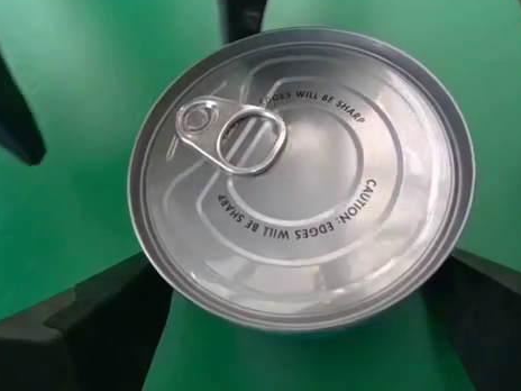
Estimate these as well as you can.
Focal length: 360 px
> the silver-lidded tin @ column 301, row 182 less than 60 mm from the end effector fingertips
yes
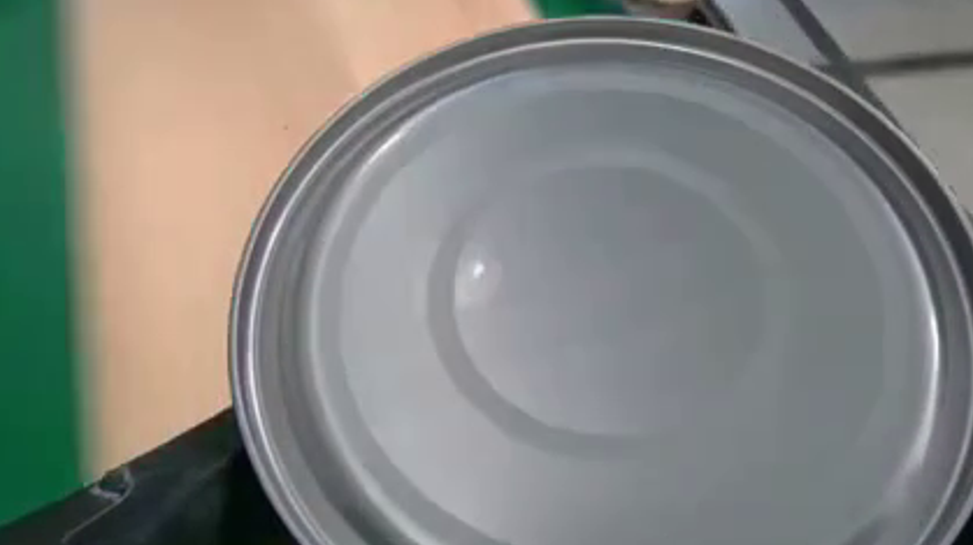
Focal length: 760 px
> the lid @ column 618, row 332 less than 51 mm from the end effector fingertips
yes
